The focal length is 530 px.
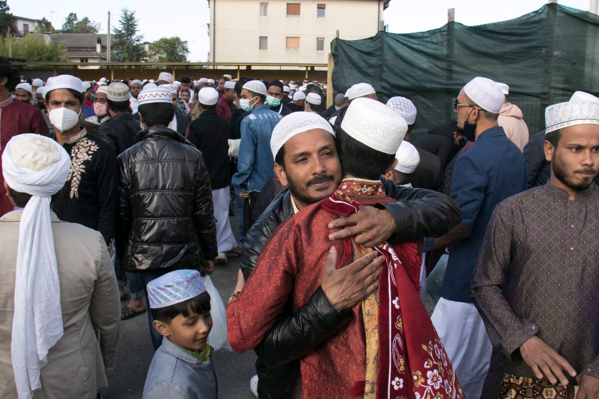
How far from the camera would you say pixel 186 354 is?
2.61 m

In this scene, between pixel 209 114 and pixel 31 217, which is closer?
pixel 31 217

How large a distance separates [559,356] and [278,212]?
1.43m

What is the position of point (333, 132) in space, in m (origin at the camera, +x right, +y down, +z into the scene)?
(0.12, -0.25, 1.94)

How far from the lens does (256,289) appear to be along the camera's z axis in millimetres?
1514

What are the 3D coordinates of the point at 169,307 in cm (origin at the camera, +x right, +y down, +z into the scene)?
(-67, 56, 272)

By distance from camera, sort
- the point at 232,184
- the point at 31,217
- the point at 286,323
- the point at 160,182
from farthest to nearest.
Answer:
the point at 232,184 → the point at 160,182 → the point at 31,217 → the point at 286,323

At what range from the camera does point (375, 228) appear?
5.05 feet

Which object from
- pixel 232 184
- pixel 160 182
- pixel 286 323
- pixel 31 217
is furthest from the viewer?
pixel 232 184

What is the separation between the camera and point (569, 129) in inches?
99.5

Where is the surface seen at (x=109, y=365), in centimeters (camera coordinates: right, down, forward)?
(-104, 91, 288)

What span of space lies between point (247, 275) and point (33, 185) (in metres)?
1.21

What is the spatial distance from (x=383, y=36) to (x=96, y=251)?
24.0 feet

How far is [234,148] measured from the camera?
24.1ft

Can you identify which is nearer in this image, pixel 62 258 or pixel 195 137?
pixel 62 258

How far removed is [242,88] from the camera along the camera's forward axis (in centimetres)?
793

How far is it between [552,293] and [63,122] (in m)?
3.45

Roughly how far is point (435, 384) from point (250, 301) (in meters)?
0.57

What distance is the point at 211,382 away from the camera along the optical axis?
2712mm

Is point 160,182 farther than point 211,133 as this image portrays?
No

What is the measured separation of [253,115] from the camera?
6.39 m

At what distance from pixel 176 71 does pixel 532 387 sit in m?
35.4

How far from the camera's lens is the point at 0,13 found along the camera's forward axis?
79.3 meters
